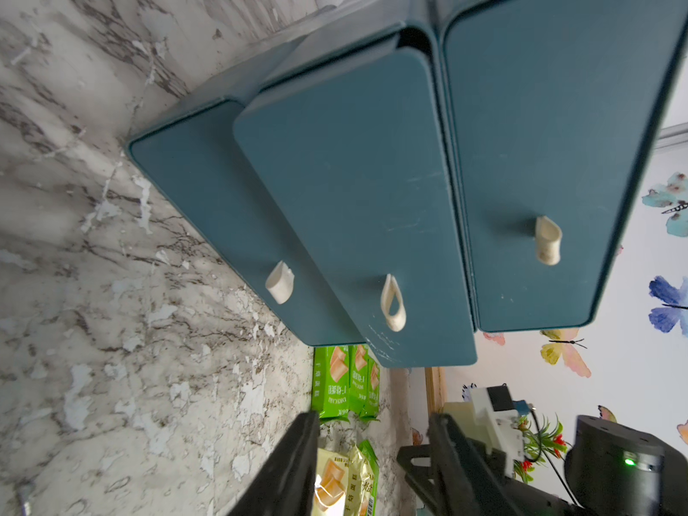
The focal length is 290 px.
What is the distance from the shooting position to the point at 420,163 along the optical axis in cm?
10.3

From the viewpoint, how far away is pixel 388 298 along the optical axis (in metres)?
0.140

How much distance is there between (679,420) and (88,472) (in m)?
0.755

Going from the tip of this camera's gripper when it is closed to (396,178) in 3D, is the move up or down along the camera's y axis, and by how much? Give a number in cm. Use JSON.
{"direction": "up", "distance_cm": 8.0}

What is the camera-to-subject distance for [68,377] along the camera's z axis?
0.123m

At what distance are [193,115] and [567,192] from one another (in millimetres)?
166

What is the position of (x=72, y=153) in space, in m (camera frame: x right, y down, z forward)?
(-0.115, -0.042, 0.137)

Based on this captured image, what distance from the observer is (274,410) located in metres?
0.226

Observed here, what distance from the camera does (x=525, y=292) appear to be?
0.169 m

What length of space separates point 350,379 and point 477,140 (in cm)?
25.7

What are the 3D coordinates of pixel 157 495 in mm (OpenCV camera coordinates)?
(-87, 105, 144)

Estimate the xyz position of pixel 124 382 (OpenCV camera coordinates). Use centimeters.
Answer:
(-9.8, 5.3, 14.0)

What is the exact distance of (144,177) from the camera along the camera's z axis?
0.536 feet

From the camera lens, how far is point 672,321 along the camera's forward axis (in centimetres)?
47.2

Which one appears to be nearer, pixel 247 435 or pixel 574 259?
pixel 574 259

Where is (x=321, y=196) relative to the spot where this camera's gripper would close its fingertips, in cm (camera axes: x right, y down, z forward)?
(-1.9, -7.6, 2.9)

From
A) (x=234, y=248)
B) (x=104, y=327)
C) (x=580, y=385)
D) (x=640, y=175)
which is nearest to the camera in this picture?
(x=640, y=175)

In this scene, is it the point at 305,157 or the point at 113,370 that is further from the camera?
the point at 113,370

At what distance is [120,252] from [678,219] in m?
0.863

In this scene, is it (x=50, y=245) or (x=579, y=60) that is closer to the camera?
(x=579, y=60)

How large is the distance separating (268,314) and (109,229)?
11.6 centimetres

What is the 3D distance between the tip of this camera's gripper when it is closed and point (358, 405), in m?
0.251

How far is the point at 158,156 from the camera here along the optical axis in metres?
0.150

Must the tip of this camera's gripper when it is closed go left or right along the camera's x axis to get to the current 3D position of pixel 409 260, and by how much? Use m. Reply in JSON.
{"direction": "right", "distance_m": 0.024}

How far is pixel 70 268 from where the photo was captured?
130mm

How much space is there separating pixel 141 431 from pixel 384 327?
0.439 feet

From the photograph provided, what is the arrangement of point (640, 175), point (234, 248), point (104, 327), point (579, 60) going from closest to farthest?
1. point (579, 60)
2. point (640, 175)
3. point (104, 327)
4. point (234, 248)
